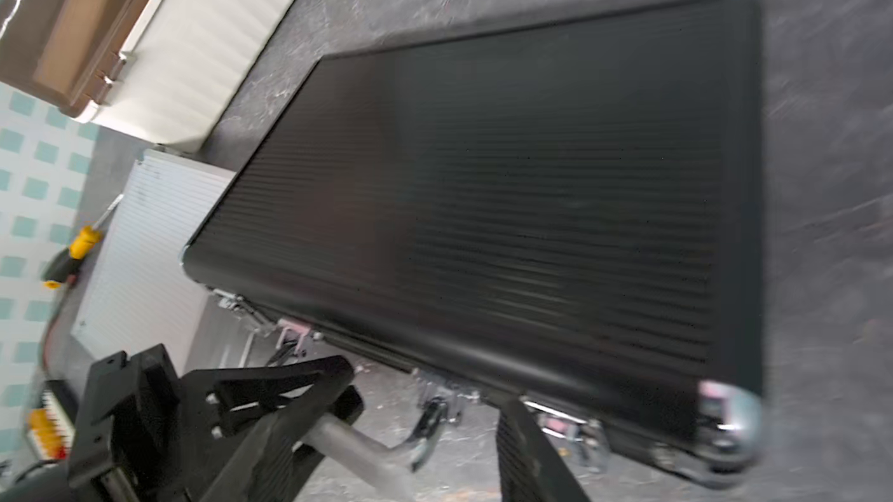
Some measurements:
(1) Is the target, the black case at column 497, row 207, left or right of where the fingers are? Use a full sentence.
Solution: The side of the gripper that the black case at column 497, row 207 is on is the right.
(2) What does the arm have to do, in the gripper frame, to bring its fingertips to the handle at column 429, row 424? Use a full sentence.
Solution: You'd move 1.6 cm to the right, 6.4 cm down and 5.6 cm forward.
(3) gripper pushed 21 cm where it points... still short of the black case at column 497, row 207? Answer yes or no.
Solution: no
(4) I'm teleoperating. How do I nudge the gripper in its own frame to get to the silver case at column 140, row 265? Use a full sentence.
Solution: Move the gripper 24.8 cm to the left, 15.2 cm down and 29.2 cm forward.
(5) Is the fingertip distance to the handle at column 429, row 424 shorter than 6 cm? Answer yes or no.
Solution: no
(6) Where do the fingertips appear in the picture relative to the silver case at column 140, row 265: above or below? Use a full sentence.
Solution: In the picture, the fingertips are below the silver case at column 140, row 265.
